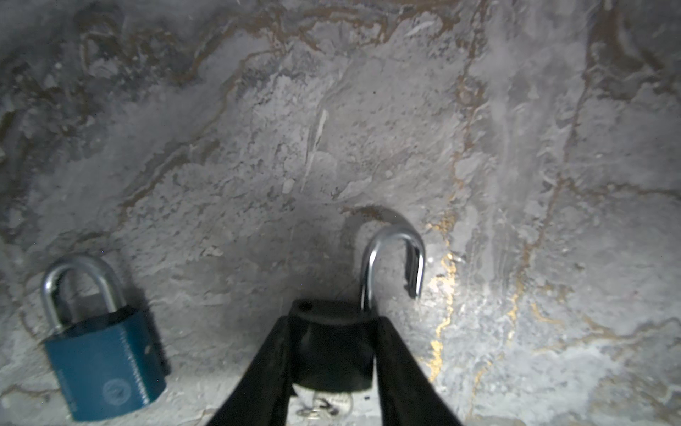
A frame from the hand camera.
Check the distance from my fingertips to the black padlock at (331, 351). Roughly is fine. Roughly 0.01 meters.
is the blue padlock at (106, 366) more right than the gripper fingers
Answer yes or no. No.
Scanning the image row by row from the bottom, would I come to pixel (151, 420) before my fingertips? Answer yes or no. Yes.
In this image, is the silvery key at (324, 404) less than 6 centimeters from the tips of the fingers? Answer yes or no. Yes.
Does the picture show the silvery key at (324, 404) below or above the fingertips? Below.
